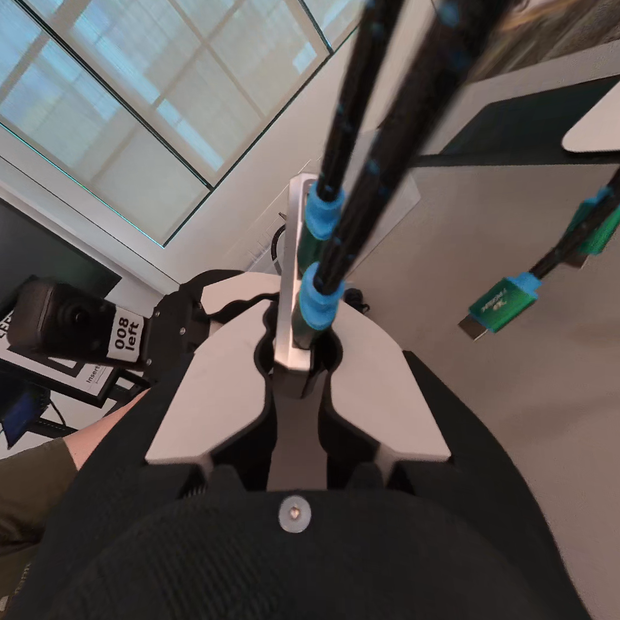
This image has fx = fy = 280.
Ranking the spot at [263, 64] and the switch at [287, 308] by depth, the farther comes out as the spot at [263, 64].
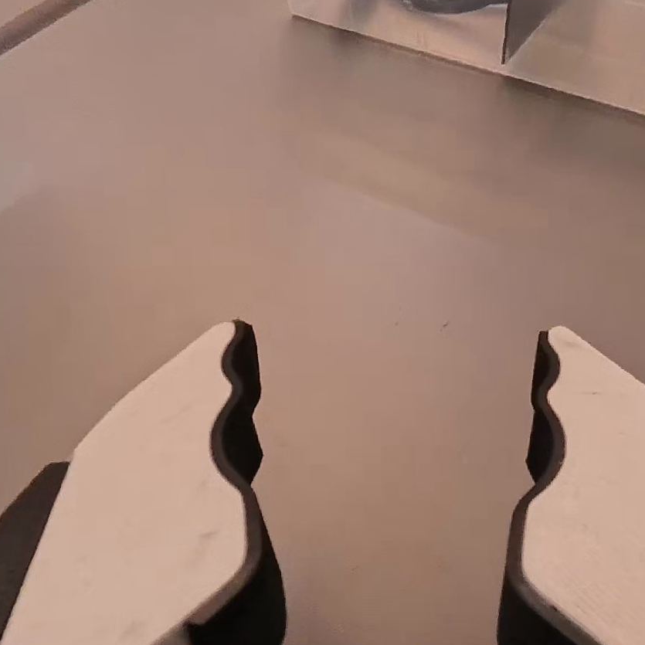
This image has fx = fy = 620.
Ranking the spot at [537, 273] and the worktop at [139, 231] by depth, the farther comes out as the worktop at [139, 231].
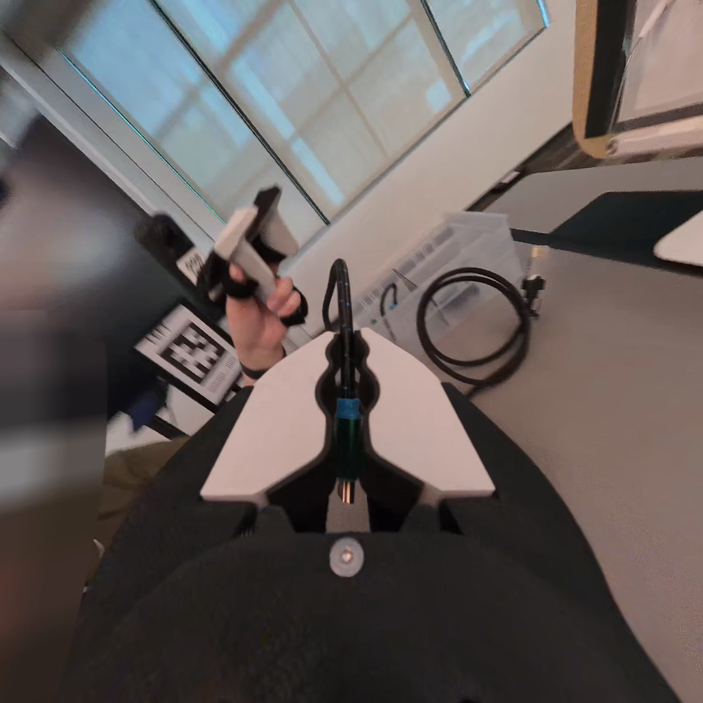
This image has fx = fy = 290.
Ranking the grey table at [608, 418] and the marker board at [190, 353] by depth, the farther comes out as the marker board.
